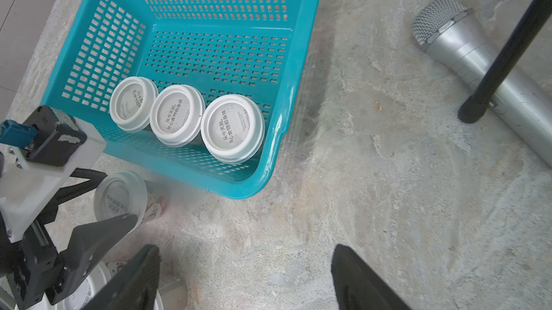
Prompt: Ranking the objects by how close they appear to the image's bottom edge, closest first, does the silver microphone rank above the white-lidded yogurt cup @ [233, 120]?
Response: No

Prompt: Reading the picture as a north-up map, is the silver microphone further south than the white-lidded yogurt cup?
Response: No

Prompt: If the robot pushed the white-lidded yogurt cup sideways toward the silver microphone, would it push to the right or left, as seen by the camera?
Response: Right

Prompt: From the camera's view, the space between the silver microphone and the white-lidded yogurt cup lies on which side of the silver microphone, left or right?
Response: Left

